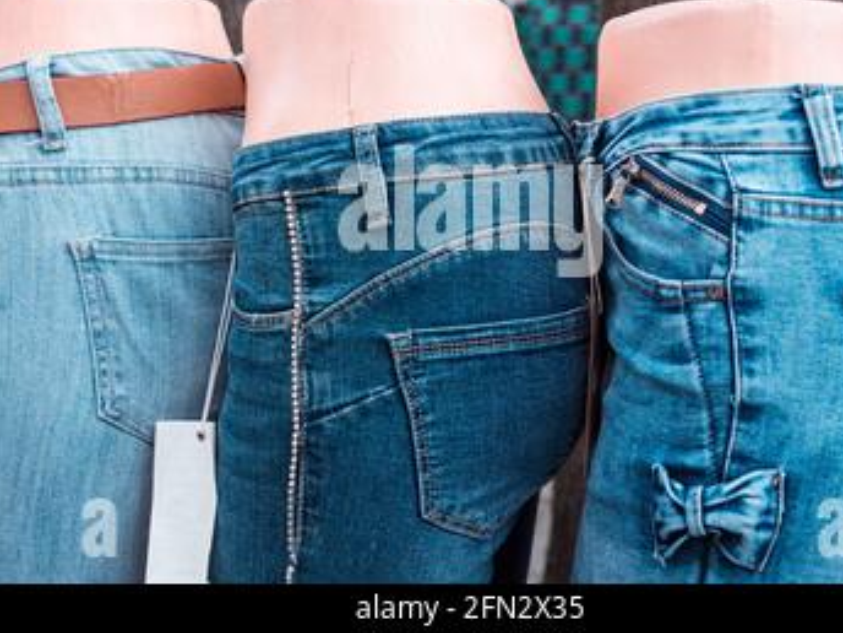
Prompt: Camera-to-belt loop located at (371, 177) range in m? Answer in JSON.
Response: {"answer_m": 1.58}

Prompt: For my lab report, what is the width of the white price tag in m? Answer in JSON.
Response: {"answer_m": 0.05}

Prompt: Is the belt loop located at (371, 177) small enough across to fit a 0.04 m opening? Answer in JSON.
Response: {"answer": true}

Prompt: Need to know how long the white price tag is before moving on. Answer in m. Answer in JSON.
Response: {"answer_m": 0.13}

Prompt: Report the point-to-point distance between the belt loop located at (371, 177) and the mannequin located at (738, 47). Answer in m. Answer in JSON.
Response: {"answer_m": 0.30}

